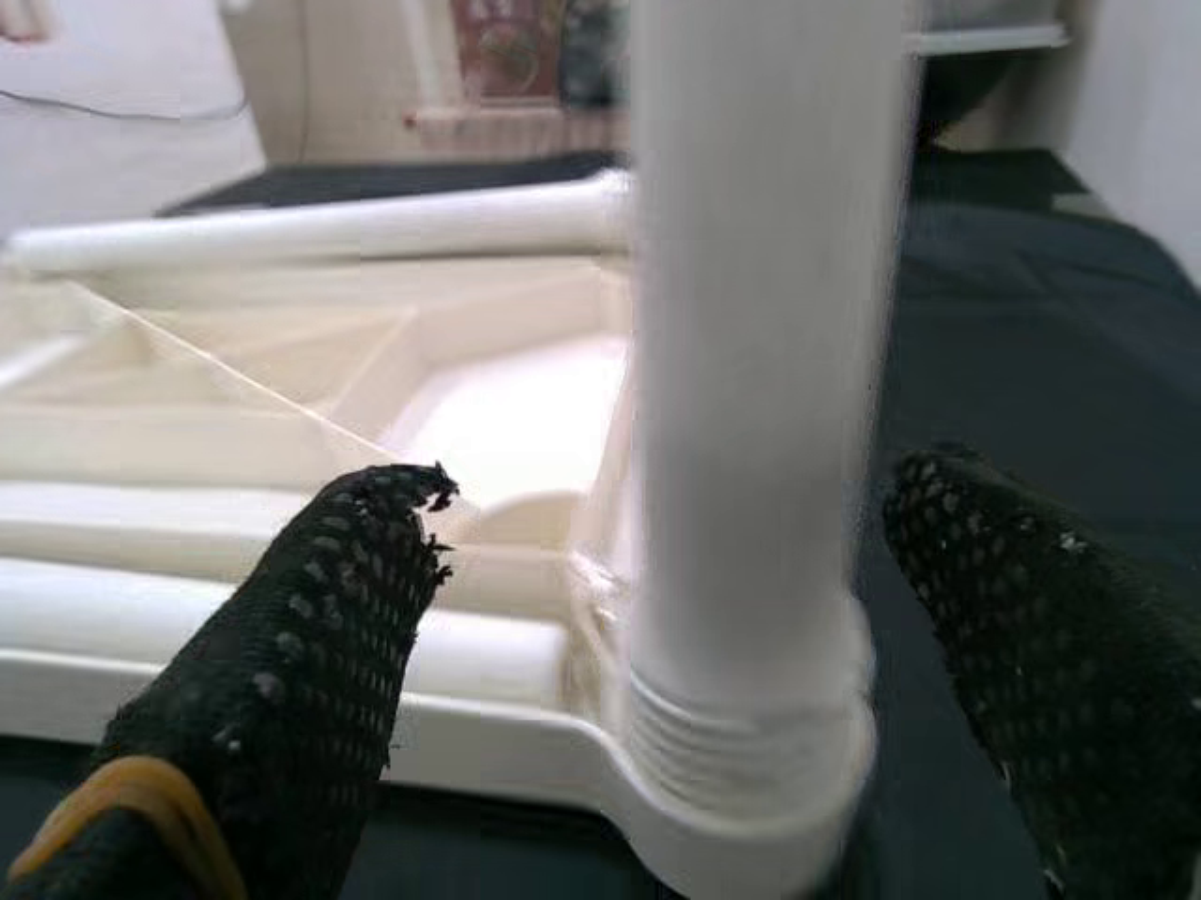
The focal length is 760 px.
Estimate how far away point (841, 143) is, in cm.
9.0
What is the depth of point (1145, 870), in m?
0.06
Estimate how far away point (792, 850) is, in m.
0.14
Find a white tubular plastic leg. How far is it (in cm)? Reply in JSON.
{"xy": [770, 102], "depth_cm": 8.7}
